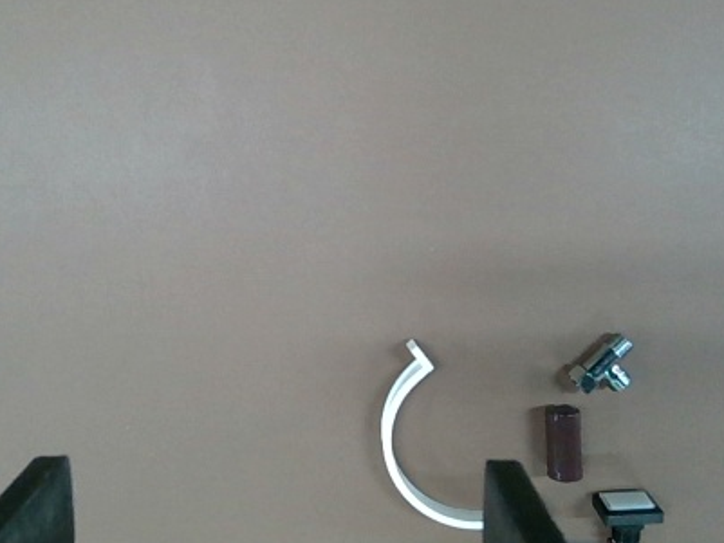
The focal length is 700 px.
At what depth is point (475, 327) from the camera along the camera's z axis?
2.078 feet

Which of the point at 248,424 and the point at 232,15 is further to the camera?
the point at 248,424

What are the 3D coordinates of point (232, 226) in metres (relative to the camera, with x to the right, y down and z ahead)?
(-0.116, -0.040, 0.616)

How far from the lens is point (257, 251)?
620 mm

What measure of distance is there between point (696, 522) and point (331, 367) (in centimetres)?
35.9

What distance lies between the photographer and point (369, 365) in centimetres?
63.4

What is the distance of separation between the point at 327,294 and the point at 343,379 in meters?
0.078

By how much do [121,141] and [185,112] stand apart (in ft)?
0.204

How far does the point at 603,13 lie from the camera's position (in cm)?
60.7

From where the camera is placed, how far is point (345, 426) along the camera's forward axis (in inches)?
25.17

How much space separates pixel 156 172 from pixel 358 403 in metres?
0.275

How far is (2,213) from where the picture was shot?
60.8 centimetres

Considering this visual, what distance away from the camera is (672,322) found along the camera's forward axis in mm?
638

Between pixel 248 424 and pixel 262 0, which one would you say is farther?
pixel 248 424

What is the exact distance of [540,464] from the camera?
0.649m

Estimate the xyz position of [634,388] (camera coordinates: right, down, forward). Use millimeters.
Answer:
(243, 104, 644)

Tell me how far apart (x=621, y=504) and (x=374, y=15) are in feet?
1.567

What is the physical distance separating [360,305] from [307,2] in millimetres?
271

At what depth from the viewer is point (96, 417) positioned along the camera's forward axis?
2.073ft

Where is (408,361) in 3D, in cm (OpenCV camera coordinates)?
(4.1, 8.0, 63.4)
